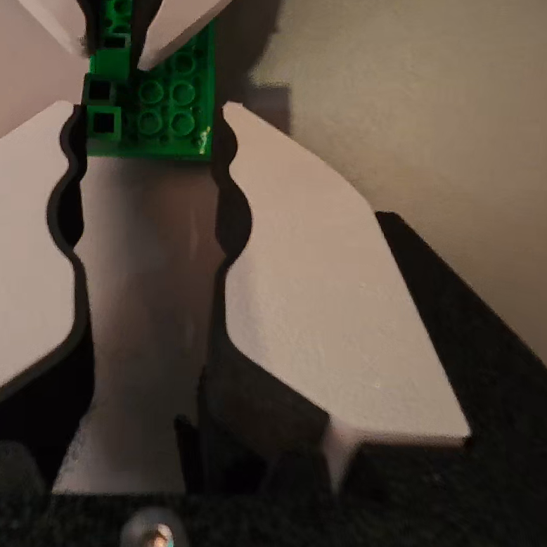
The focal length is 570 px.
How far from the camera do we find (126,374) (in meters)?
0.147

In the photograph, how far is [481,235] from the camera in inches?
6.02

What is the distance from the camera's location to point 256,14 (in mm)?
153

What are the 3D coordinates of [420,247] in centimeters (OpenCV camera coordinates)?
(2.1, -0.5, 9.5)

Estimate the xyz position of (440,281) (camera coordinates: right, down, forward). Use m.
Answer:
(0.023, 0.000, 0.090)

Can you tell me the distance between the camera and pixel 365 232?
96 mm

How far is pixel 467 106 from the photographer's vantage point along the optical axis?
154mm

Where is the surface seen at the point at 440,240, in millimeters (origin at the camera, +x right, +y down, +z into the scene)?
(39, -10, 152)

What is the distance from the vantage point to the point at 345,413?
0.237 feet

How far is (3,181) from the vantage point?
0.300 ft

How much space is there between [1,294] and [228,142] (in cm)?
5.6

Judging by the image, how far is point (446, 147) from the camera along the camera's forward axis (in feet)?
0.504

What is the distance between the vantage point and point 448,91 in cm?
15.5
